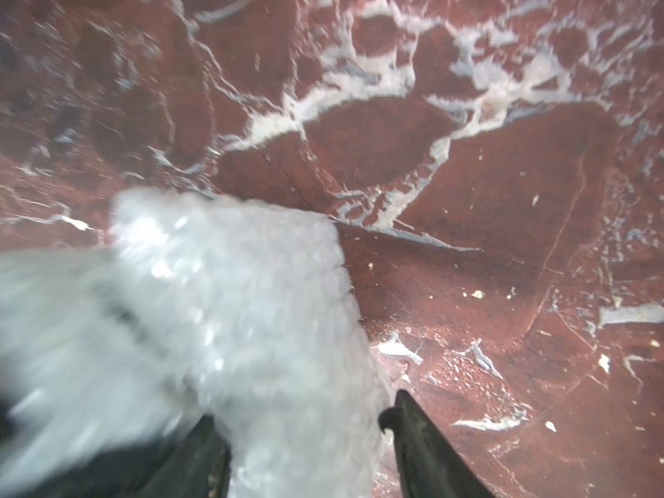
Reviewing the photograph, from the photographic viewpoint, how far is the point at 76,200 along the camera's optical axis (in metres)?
0.186

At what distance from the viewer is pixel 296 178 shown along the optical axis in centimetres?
16.1

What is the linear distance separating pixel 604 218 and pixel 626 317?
0.152 feet

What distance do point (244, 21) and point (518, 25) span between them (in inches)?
5.54

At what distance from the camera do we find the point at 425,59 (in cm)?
14.4

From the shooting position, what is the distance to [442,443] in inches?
2.89

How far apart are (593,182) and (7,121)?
37.1 centimetres

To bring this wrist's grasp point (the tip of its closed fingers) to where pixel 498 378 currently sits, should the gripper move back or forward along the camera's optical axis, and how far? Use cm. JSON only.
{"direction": "forward", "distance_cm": 6.3}

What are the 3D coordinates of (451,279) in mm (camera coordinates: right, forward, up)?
(63, 156, -15)

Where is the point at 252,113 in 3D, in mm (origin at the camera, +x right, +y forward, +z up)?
(-47, 161, 74)

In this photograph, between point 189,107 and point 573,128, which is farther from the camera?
point 189,107

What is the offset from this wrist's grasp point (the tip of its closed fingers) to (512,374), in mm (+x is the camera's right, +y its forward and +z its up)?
(102, 62, -13)

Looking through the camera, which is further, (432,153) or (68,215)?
(68,215)

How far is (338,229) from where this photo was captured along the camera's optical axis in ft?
0.528

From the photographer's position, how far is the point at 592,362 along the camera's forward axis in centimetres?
15.1

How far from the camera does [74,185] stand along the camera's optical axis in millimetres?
185

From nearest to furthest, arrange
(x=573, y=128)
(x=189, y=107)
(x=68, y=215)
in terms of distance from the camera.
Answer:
(x=573, y=128) → (x=189, y=107) → (x=68, y=215)

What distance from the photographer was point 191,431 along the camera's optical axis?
0.242ft

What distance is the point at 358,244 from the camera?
161 mm

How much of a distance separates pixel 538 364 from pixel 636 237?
0.072 metres

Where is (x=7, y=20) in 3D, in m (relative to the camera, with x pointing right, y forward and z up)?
(-0.229, 0.178, 0.150)

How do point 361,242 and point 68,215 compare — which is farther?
point 68,215

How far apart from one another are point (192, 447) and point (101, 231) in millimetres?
185

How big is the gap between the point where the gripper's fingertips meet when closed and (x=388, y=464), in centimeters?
11.4

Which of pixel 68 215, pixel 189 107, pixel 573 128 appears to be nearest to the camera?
pixel 573 128

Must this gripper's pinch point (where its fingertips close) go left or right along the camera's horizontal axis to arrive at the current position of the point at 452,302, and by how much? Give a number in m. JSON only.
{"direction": "right", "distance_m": 0.071}
